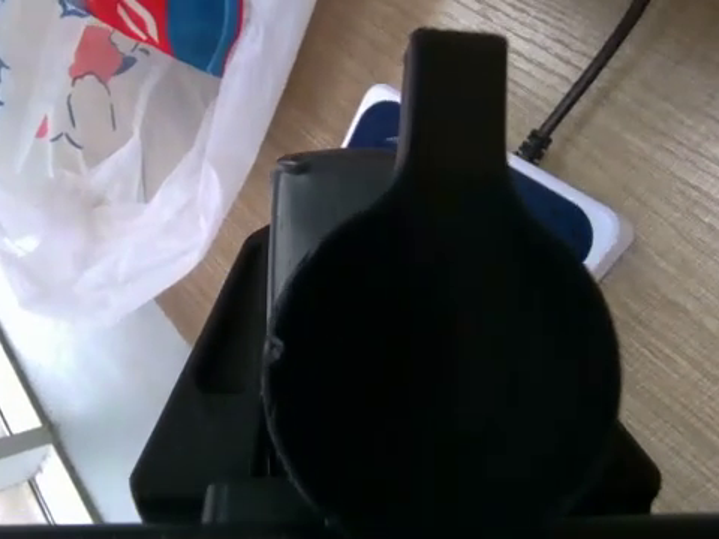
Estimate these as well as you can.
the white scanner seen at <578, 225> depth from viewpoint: 16.5 centimetres
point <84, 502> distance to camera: 150.5 centimetres
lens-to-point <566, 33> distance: 18.0 centimetres
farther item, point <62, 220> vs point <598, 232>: point <62, 220>
